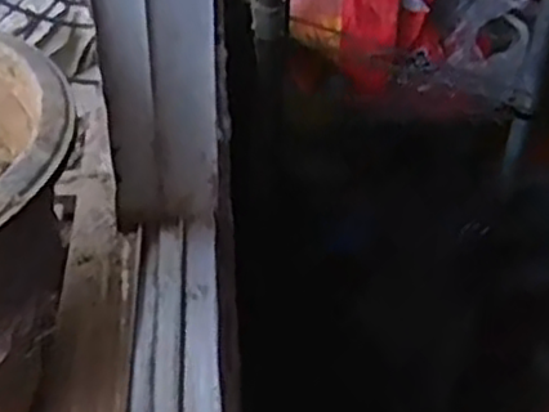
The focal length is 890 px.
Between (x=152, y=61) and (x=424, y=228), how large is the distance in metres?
0.582

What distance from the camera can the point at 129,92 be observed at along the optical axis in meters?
0.641

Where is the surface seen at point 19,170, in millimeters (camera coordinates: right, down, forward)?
(-123, -17, 429)

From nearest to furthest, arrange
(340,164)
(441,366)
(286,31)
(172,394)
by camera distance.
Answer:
1. (172,394)
2. (286,31)
3. (340,164)
4. (441,366)

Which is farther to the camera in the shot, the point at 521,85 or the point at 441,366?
the point at 441,366

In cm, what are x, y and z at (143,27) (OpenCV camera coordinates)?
(-8.9, -12.1, 61.1)

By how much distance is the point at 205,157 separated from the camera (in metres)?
0.681

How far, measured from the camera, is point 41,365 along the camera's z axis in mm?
590

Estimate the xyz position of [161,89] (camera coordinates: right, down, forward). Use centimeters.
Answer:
(-8.1, -8.3, 64.0)

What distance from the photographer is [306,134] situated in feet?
3.440

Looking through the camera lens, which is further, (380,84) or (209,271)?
(380,84)

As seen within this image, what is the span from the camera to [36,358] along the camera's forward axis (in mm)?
584

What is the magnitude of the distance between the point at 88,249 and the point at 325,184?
44.9 centimetres

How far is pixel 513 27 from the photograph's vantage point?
3.456 ft

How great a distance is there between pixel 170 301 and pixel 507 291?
0.643 m

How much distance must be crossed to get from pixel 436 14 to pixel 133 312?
1.863ft

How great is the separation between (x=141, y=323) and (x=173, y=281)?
46mm

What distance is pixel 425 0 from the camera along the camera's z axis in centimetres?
102.9

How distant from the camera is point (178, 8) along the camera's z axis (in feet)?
1.974

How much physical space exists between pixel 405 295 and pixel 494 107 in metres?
0.271

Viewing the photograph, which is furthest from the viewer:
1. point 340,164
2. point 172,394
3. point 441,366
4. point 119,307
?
point 441,366

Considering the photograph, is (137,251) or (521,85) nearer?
(137,251)

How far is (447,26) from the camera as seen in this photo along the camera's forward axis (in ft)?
3.393
